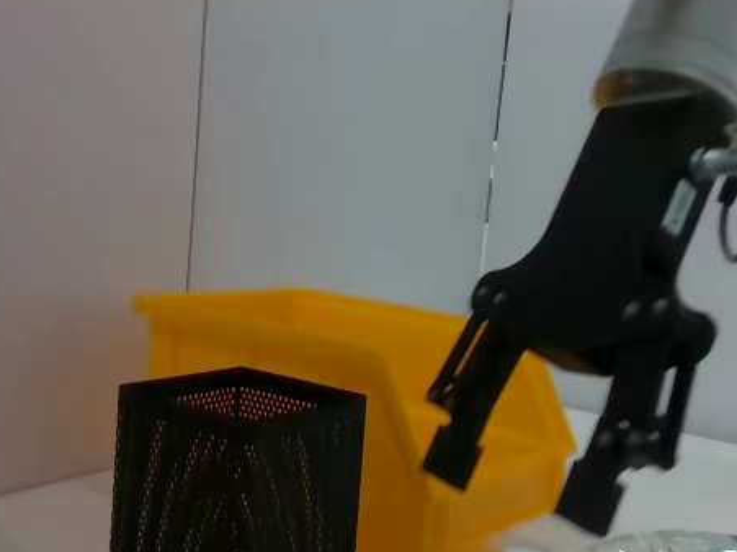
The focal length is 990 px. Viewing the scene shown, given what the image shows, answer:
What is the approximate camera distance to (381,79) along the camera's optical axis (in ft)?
2.67

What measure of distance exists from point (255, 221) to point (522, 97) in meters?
0.37

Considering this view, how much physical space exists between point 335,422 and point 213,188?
325 millimetres

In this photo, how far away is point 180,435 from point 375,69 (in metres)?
0.50

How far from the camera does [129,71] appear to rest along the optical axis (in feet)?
1.98

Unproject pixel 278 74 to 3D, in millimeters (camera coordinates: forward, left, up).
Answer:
(711, 64, 143)

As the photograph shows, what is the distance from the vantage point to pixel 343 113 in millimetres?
780

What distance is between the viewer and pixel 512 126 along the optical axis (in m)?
0.97

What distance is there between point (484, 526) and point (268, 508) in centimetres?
15.5

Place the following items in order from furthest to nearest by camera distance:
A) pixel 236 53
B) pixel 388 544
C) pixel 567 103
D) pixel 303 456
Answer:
pixel 567 103 > pixel 236 53 > pixel 388 544 > pixel 303 456

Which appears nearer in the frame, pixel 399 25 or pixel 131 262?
pixel 131 262

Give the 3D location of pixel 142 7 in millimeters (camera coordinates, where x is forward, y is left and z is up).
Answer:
(604, 135, 162)

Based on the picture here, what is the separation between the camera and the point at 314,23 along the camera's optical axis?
0.74m

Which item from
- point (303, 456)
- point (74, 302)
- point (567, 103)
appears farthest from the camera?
point (567, 103)

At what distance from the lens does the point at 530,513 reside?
51.7cm

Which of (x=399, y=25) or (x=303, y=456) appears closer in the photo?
(x=303, y=456)

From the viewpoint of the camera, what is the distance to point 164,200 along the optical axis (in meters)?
0.64

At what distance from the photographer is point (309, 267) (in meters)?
0.77

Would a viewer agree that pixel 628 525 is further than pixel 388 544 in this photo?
Yes

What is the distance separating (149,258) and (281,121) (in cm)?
15.4

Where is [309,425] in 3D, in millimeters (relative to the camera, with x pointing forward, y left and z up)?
(372, 22, -56)

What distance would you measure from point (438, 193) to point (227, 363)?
431mm

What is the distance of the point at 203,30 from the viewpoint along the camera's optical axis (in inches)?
25.51
